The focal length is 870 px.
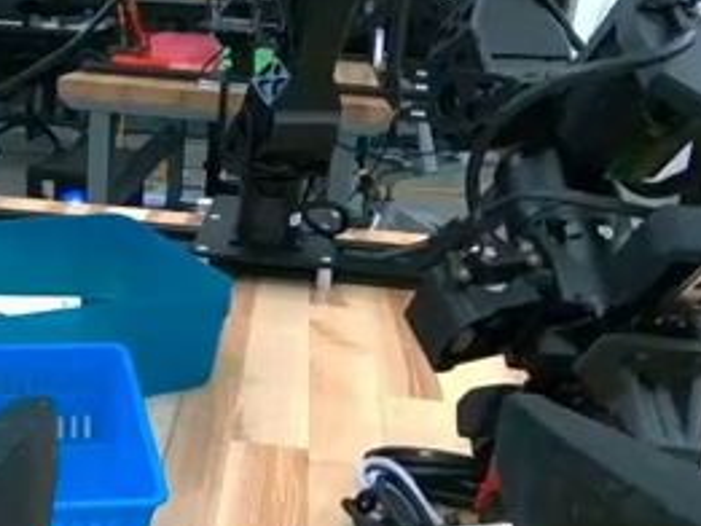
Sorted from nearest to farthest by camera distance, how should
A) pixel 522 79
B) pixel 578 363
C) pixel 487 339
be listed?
1. pixel 578 363
2. pixel 487 339
3. pixel 522 79

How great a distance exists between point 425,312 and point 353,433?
13.9 cm

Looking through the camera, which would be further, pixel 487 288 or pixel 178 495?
pixel 178 495

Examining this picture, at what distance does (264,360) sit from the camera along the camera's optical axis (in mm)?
602

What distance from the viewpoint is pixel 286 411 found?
535mm

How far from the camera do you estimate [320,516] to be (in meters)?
0.431

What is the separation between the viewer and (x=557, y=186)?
424 mm

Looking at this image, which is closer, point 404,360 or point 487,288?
point 487,288

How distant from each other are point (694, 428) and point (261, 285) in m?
0.444

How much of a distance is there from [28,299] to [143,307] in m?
0.152

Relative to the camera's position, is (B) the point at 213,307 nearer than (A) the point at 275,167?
Yes

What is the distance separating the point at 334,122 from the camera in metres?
0.731

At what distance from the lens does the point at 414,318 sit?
16.38 inches

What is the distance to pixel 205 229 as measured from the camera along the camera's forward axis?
80.3cm

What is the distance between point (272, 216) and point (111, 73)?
1.475m

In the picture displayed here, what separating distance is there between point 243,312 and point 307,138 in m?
0.159

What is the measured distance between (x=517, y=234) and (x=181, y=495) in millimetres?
206

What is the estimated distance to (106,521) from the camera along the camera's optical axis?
320 millimetres

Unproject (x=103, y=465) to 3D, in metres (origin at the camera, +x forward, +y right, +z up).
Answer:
(0.435, -0.128, -0.105)

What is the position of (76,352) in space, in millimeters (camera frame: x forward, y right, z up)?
(443, -145, -48)

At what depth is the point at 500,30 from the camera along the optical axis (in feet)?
1.595

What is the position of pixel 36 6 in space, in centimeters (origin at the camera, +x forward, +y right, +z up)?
(359.2, -134.8, 110.4)

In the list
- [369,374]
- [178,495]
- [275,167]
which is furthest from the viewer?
[275,167]
